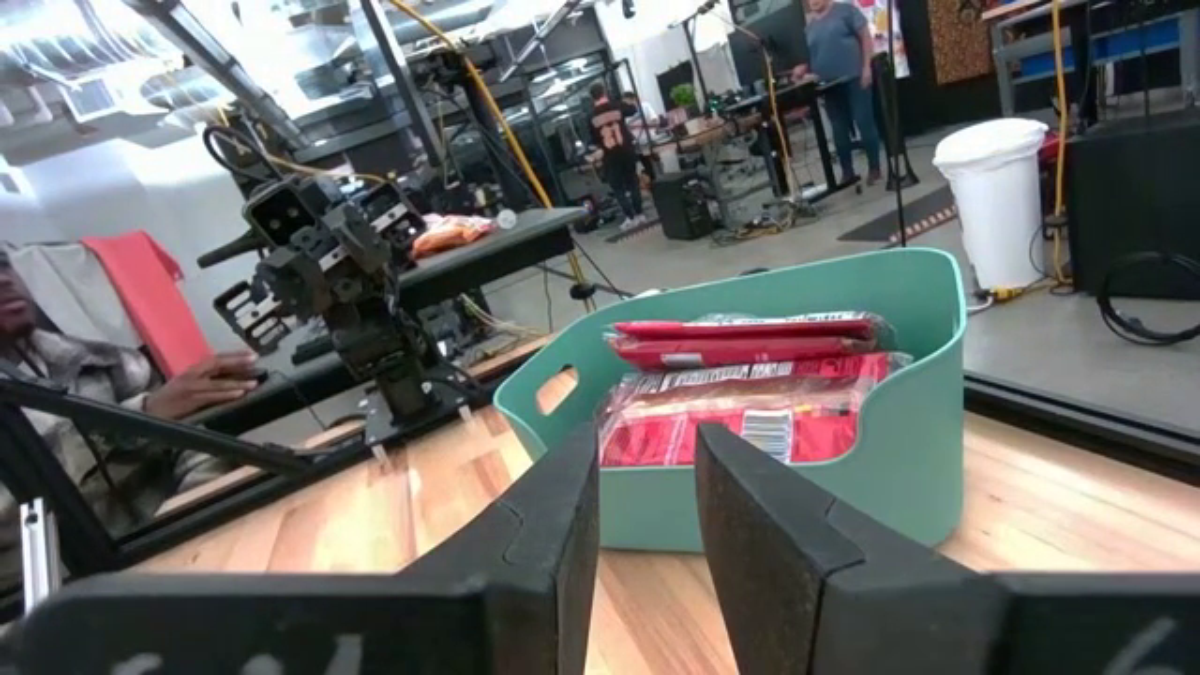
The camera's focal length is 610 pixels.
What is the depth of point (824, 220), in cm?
416.8
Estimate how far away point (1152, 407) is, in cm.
150.0
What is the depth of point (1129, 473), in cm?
31.3
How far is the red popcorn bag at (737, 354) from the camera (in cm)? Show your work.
Real size ~ 14.5 cm
Endpoints: (615, 353), (846, 355)
Size in the image = sqrt((846 - 615)**2 + (355 - 353)**2) = 231 px
Depth = focal length * real size / size in the image = 610 * 14.5 / 231 = 38.3 cm
